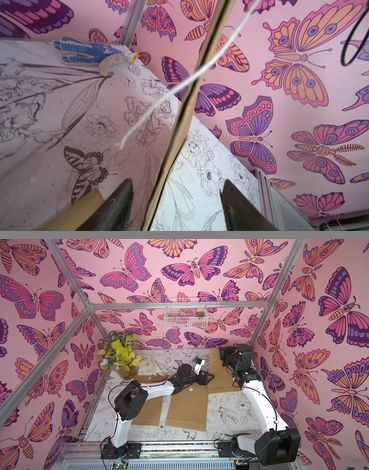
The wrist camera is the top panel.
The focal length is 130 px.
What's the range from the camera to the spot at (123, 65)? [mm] In this image, the depth of the spot at (123, 65) is roughly 432 millimeters.
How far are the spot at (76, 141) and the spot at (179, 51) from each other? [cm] The real-world distance between the spot at (76, 141) and the spot at (179, 51) is approximately 40.5 centimeters.
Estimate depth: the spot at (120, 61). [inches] Seen from the camera, the spot at (120, 61) lies at a depth of 16.3 inches.
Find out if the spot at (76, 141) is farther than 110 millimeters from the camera Yep
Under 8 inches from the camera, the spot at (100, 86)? Nope
